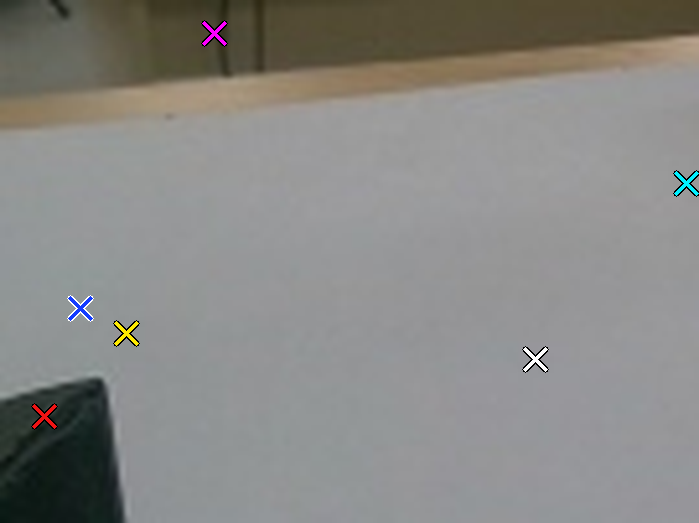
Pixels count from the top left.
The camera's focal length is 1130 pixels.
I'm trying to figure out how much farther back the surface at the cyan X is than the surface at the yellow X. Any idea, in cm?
9

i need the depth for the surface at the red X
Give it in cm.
9

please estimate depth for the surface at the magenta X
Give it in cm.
164

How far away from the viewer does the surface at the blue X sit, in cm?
32

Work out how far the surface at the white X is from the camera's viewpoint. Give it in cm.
29

